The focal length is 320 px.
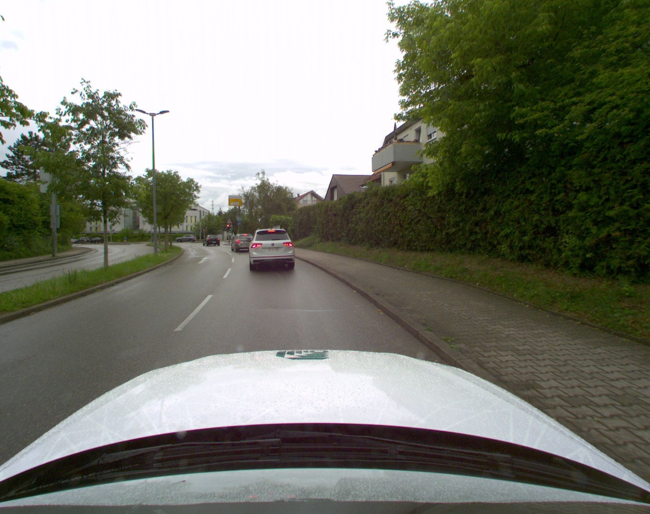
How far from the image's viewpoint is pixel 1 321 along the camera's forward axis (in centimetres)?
541

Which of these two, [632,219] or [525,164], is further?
[525,164]

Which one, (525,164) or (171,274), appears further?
(171,274)

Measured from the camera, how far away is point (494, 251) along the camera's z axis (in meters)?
8.36

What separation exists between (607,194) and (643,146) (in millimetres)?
761

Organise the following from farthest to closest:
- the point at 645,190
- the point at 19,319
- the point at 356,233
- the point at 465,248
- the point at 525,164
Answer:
the point at 356,233, the point at 465,248, the point at 525,164, the point at 19,319, the point at 645,190

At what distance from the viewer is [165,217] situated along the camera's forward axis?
22.2 m

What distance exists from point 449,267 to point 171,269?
11359mm

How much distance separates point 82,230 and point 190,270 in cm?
4240

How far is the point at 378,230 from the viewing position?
45.9 ft

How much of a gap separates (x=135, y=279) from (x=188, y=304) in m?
5.62

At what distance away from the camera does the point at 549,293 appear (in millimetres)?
5942

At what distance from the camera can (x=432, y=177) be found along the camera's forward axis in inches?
346

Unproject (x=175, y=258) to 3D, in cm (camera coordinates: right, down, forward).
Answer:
(-952, 11, 1954)

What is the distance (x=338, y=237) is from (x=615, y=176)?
52.8 ft

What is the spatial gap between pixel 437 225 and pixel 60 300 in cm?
1014

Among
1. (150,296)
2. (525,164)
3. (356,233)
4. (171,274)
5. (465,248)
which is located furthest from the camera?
(356,233)

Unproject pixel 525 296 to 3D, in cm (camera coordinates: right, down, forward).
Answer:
(357, 67, 619)

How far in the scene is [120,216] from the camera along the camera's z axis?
438 inches

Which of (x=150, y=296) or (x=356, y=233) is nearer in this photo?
(x=150, y=296)

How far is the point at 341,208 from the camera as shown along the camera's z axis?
18.4 meters

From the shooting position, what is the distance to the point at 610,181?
5183mm

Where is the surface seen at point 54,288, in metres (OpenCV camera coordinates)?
(-6.91, 0.80, 7.68)
